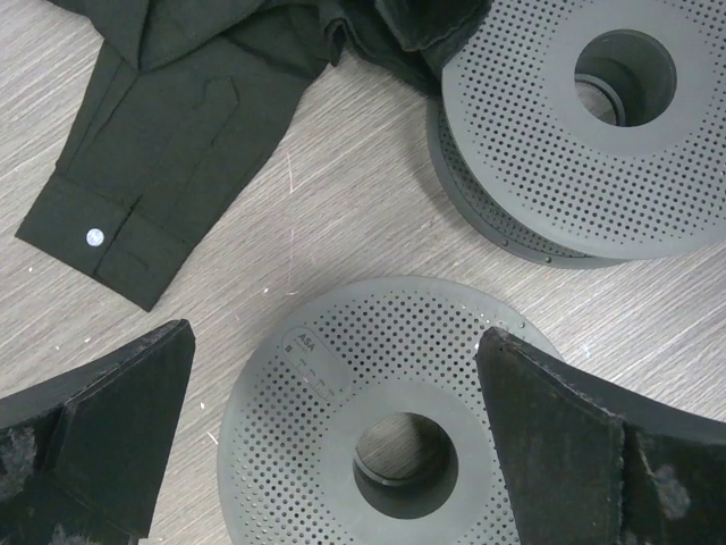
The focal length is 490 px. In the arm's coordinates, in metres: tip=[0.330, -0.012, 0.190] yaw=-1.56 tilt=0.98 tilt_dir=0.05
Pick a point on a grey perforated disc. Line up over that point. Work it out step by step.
Grey perforated disc: at (366, 358)
Spot straight below the gripper: (348, 335)
Offset right in the image: about 0.009 m
Offset up in the image: about -0.012 m
Image right, in the arm's axes = (cos(yaw), sin(yaw)) = (cos(-1.56), sin(-1.56)) = (0.011, -1.000)
Image up, in the arm's axes = (-sin(yaw), cos(yaw)) = (1.000, 0.011)
Move = offset right * image right + offset up * image up = 0.009 * (0.011, -1.000) + (-0.012) * (1.000, 0.011) = (-0.012, -0.009) m
New position = tip + move = (0.330, -0.012) + (-0.012, -0.009) = (0.318, -0.021) m
Distance to move = sqrt((-0.012)^2 + (-0.009)^2) = 0.015 m
Lined up to begin with (within 0.02 m)? 0.015 < 0.02, so yes
